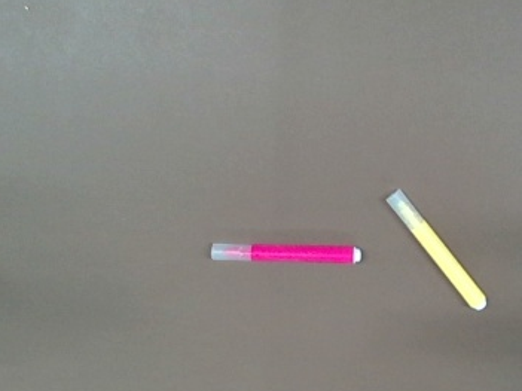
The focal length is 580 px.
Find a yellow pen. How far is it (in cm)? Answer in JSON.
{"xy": [415, 223], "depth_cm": 50.1}
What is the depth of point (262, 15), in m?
0.469
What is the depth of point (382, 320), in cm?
53.4
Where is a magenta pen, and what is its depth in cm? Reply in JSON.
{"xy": [223, 253], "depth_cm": 52.2}
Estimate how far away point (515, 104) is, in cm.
47.9
